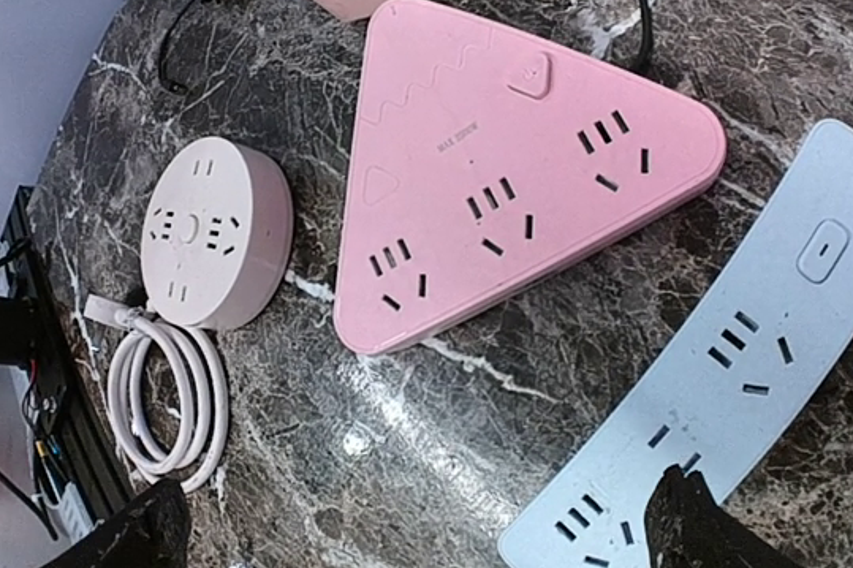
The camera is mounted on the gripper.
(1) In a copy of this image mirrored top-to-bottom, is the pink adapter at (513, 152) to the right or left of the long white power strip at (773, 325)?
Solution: left
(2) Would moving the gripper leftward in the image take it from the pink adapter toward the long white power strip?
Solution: no
